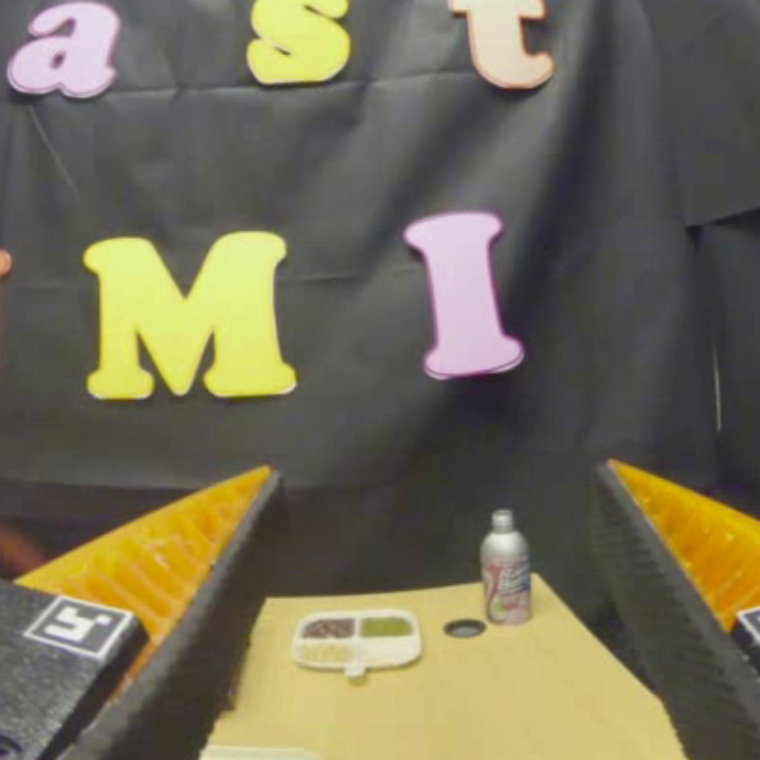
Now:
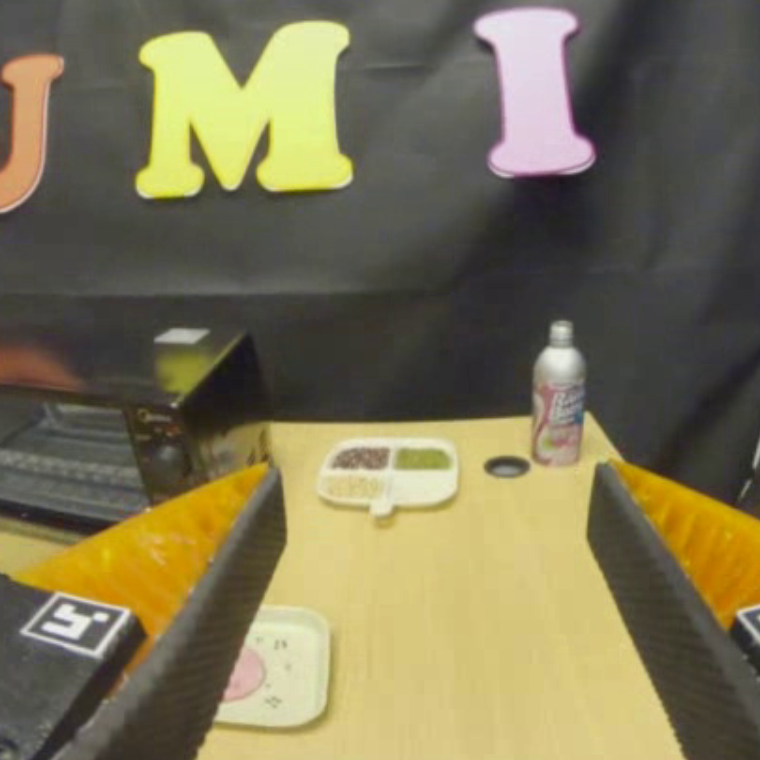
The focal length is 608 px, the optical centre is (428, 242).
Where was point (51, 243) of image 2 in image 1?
[9, 431]
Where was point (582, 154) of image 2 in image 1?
[511, 353]
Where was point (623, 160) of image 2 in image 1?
[550, 349]
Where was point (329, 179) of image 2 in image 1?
[273, 386]
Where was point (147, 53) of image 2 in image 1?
[91, 257]
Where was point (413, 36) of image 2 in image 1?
[347, 245]
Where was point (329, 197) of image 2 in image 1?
[274, 402]
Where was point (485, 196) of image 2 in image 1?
[422, 396]
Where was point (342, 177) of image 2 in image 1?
[286, 384]
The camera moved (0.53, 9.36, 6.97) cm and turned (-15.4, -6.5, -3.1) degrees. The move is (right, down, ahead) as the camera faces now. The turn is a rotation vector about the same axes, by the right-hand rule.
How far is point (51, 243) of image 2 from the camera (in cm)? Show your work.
Same point in image 1: (9, 431)
Lens distortion: too large to triangulate
Depth by eye ~ 89.3 cm
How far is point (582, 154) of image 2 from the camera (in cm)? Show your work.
Same point in image 1: (511, 353)
Lens distortion: too large to triangulate
Depth by eye ~ 91.2 cm
